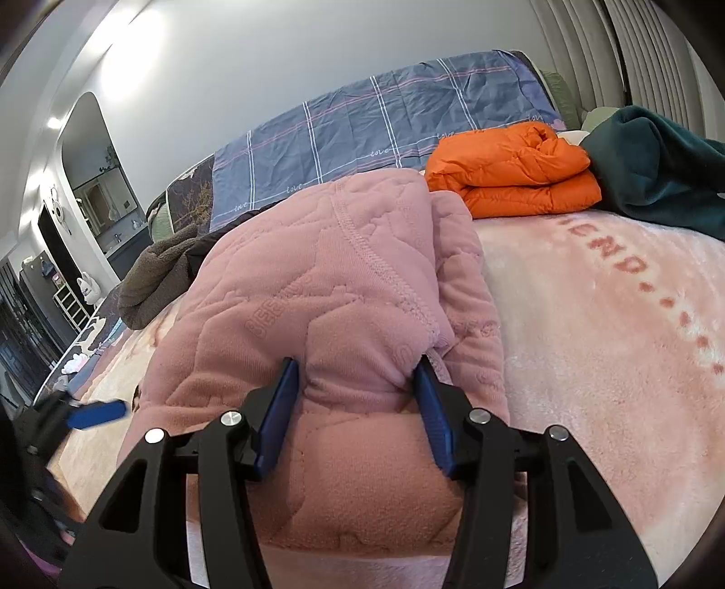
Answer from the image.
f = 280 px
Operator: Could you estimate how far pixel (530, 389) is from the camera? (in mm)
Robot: around 126 millimeters
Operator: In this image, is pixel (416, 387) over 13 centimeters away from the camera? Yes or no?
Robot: no
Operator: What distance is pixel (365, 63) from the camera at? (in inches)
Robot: around 36.3 inches
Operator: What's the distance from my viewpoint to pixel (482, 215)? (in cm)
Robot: around 28.1 centimeters
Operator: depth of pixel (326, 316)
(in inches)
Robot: around 4.4 inches
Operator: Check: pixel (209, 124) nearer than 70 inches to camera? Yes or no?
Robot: yes
